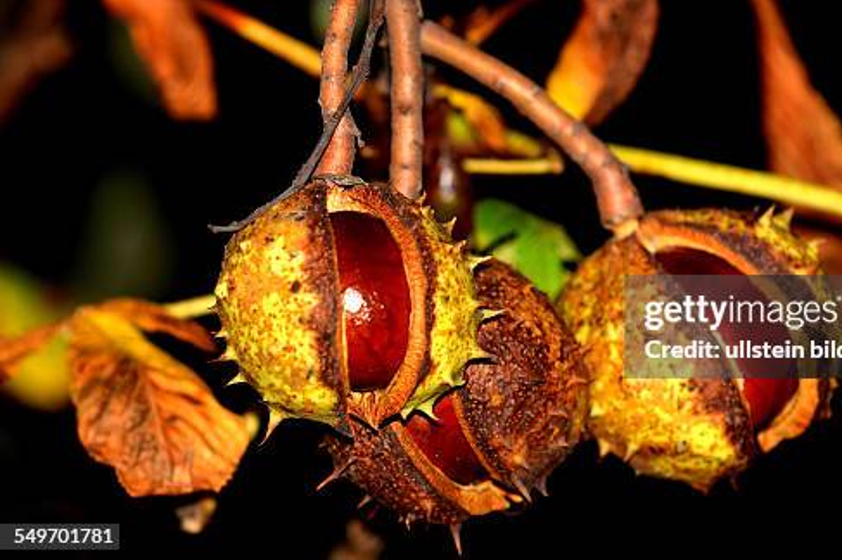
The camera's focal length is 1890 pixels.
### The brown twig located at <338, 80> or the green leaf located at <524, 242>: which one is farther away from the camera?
green leaf

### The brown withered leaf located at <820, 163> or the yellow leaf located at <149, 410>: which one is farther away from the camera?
brown withered leaf

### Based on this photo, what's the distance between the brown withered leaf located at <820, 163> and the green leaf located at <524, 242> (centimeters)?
7

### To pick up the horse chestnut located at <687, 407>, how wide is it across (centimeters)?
5

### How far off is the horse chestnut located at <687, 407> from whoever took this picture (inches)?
13

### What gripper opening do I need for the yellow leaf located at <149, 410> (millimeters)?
29

